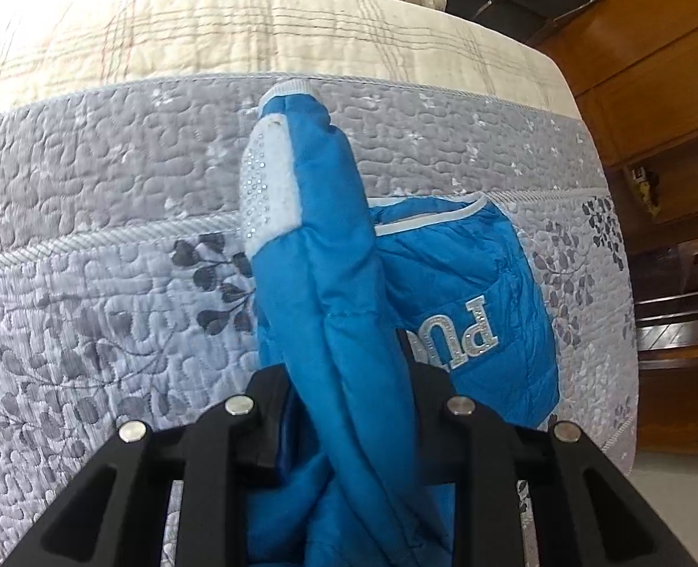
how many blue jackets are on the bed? There is one blue jacket.
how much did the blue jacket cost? Can't tell from the photo.
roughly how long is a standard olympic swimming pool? 50 metres.
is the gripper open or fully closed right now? The gripper is open, with blue fabric between its jaws.
Let me know the depth of the quilted bed at column 58, row 313. Answer in inches. 8.9 in
